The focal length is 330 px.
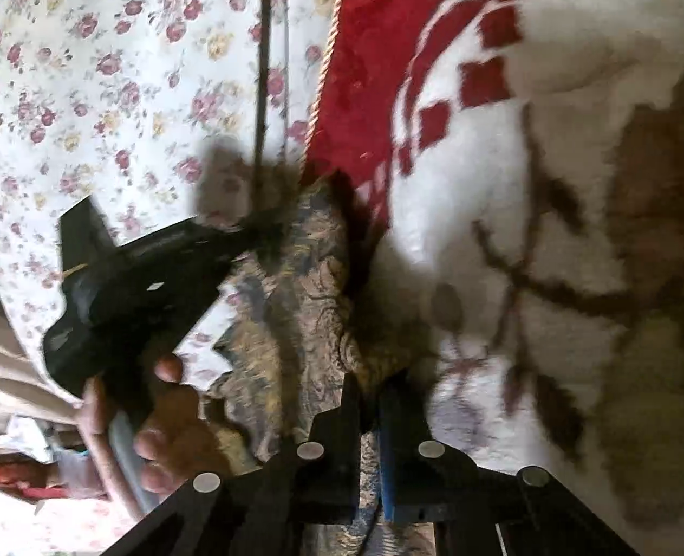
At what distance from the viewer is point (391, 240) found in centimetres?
17.9

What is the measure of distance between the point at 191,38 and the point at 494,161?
25.8 centimetres

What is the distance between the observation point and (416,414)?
0.312ft

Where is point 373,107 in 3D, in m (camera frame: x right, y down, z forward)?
(0.018, -0.102, 0.181)

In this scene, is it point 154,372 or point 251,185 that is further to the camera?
point 251,185

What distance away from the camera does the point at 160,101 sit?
0.796ft

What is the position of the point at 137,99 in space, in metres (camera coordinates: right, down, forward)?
(-0.201, -0.176, 0.246)

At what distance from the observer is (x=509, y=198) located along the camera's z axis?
0.102m

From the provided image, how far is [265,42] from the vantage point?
0.658 ft

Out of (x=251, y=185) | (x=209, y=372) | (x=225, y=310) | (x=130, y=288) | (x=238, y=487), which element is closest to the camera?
(x=238, y=487)

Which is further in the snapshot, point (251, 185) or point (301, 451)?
point (251, 185)

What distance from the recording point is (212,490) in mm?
61

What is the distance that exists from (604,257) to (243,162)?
268 mm

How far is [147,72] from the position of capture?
22.9 cm

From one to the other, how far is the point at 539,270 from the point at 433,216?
60 mm

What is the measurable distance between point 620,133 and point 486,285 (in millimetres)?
72

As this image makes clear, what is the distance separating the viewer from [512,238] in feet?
0.333

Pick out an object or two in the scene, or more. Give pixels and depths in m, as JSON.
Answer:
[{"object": "bedsheet", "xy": [115, 78], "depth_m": 0.233}, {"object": "blanket", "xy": [520, 240], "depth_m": 0.098}]
